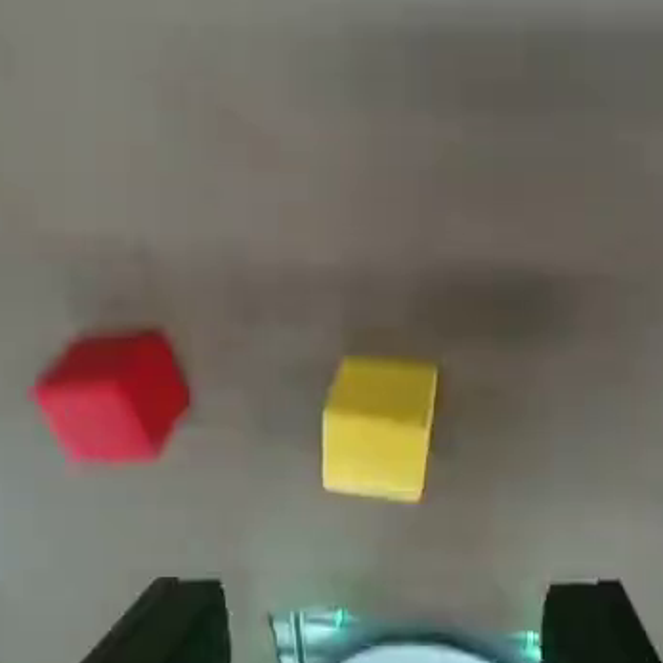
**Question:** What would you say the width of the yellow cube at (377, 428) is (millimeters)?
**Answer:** The width of the yellow cube at (377, 428) is 52 millimeters.

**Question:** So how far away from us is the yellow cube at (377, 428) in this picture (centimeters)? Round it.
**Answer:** In this image, the depth of the yellow cube at (377, 428) is roughly 34 centimeters.

